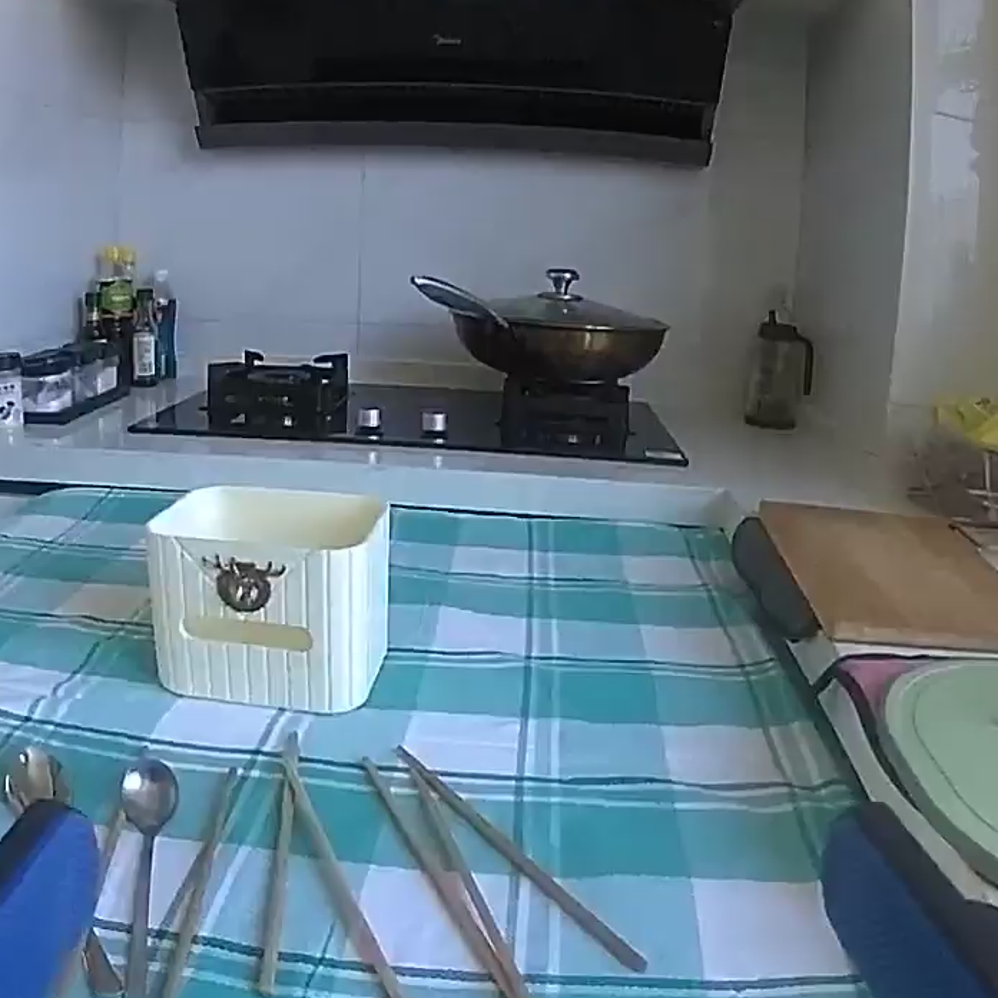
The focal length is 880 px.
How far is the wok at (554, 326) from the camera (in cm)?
124.5
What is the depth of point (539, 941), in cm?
41.2
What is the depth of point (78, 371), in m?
1.255
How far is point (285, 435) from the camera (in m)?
1.164
